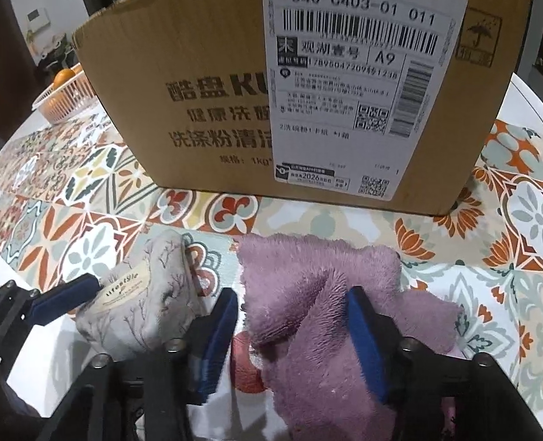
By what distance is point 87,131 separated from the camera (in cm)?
33.7

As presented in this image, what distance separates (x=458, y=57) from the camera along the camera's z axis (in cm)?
6.9

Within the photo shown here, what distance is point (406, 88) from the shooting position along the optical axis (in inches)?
3.53

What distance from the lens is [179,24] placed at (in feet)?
0.288

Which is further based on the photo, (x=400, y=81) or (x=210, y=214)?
(x=210, y=214)

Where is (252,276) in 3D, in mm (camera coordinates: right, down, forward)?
(-10, 30, 142)

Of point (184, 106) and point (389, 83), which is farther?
point (184, 106)

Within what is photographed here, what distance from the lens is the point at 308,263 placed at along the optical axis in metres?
0.131

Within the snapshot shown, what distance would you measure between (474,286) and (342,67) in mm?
140

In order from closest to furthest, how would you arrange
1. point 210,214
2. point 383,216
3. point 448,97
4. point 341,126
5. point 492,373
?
point 492,373 < point 448,97 < point 341,126 < point 383,216 < point 210,214

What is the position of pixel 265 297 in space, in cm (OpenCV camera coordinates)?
(-0.3, 3.4, 11.6)

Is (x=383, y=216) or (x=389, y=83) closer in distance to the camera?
(x=389, y=83)

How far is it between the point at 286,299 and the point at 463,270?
0.363 feet

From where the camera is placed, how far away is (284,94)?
0.111 meters

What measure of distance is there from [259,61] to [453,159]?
0.345ft

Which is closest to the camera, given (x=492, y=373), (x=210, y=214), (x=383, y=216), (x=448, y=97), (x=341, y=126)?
(x=492, y=373)

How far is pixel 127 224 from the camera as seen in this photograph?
19.8cm

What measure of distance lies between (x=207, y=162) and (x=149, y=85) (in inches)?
2.47

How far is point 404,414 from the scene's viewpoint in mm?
45

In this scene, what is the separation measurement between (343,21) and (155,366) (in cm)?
13.0

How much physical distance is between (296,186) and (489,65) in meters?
0.128

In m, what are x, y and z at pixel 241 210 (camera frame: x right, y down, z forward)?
(-0.021, -0.007, 0.185)

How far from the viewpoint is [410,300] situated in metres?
0.105
